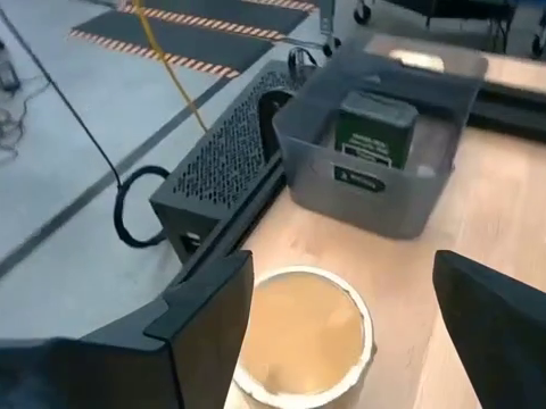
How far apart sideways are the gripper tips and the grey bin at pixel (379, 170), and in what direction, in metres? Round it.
Right: 0.04 m.

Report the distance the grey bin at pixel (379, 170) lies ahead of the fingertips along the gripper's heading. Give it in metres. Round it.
Around 0.15 m.

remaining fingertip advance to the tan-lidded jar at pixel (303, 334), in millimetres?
Around 29 mm.

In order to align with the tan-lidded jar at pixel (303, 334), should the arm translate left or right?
Left.

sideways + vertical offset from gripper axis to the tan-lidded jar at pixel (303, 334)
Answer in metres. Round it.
Left: 0.01 m / down: 0.05 m.

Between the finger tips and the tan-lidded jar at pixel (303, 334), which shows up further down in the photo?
The tan-lidded jar at pixel (303, 334).

